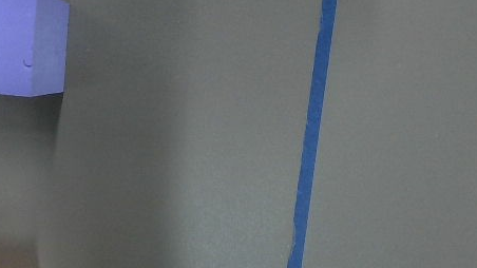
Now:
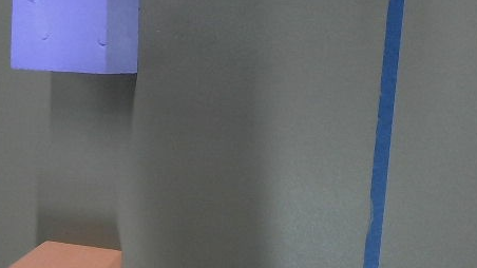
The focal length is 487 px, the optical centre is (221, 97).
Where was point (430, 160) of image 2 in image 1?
[349, 188]
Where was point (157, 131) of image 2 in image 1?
[83, 152]
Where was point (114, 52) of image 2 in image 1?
[40, 72]
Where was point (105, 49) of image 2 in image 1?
[30, 70]
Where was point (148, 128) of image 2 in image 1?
[73, 149]
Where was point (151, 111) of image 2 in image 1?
[77, 131]
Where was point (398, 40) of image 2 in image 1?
[325, 72]
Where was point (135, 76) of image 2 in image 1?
[61, 95]
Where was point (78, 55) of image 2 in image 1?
[0, 75]
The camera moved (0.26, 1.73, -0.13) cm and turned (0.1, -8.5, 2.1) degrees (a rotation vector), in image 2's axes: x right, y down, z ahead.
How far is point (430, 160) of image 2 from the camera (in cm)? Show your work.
Same point in image 1: (349, 188)
Lens distortion: small
With the camera's turn undone = (349, 188) rotated by (-0.1, 8.5, -2.1) degrees = (434, 187)
Parallax in y = 187 - 160 = 27 px
Pixels from centre = 187 - 97 = 90 px
Depth = (focal length * move down - pixels from centre * move ahead) / parallax = (487 * 1.73 - 90 * (-0.13)) / 27 = (842.51 - (-11.7)) / 27 = 854.21 / 27 = 31.6 cm
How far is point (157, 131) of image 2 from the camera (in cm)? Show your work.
Same point in image 1: (83, 152)
Lens distortion: small
With the camera's turn undone = (83, 152) rotated by (-0.1, 8.5, -2.1) degrees = (160, 155)
Parallax in y = 155 - 131 = 24 px
Pixels from centre = 155 - 97 = 58 px
Depth = (focal length * move down - pixels from centre * move ahead) / parallax = (487 * 1.73 - 58 * (-0.13)) / 24 = (842.51 - (-7.54)) / 24 = 850.05 / 24 = 35.4 cm
